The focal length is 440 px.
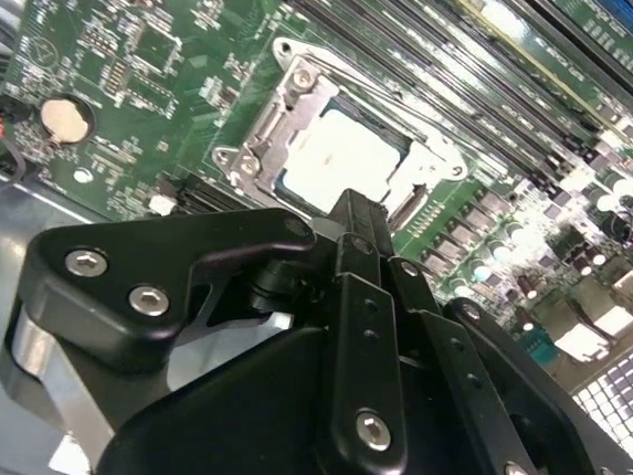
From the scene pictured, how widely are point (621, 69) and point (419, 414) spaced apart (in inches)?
6.80

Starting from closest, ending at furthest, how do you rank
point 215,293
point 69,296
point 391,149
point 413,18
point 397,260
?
point 69,296 → point 215,293 → point 397,260 → point 413,18 → point 391,149

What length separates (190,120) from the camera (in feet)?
0.656

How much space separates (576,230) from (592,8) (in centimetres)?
10.1

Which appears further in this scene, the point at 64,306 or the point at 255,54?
the point at 255,54

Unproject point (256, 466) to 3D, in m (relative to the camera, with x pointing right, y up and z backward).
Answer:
(-0.008, -0.031, -0.059)

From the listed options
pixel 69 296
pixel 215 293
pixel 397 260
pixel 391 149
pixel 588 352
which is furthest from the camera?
pixel 588 352

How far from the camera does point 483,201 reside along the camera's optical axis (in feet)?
0.675

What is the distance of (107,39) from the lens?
0.185m

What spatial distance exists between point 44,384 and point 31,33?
17.2 cm

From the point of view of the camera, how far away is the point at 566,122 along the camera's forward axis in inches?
7.46

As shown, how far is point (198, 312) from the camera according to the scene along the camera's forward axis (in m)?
0.096

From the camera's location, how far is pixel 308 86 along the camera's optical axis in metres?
0.185

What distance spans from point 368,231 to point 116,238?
77 mm

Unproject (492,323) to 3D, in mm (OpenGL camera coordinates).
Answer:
(48, -23, -118)

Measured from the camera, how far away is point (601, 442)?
87 millimetres

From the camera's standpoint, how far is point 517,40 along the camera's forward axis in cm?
17.6

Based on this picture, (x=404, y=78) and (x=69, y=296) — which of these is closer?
(x=69, y=296)

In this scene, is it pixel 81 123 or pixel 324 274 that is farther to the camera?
pixel 81 123

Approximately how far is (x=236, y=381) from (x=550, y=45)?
183 millimetres

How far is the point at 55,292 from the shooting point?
2.63 inches

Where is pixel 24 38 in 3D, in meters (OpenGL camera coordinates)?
(-0.123, 0.084, -0.186)

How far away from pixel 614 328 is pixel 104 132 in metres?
0.265
